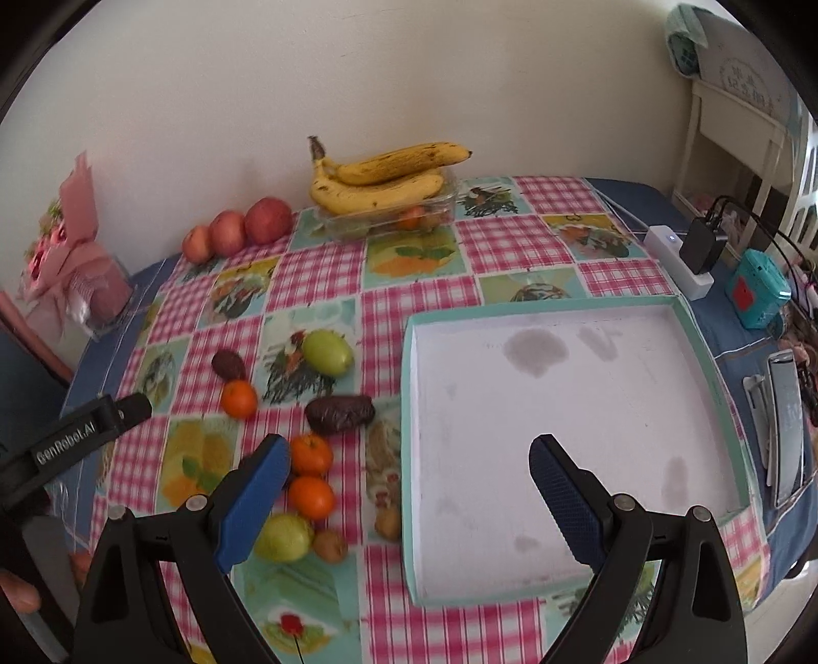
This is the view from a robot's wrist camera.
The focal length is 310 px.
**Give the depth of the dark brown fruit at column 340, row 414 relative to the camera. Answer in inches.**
I'd say 9.0in.

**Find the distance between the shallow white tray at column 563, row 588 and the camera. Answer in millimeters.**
The depth is 143mm.

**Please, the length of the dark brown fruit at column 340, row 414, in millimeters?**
Around 54mm long.

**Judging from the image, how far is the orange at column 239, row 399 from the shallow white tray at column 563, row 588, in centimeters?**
Estimated: 29.8cm.

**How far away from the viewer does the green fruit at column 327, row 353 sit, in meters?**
Looks like 0.259m.

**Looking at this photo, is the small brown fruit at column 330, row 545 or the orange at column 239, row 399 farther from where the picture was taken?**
The orange, by depth.

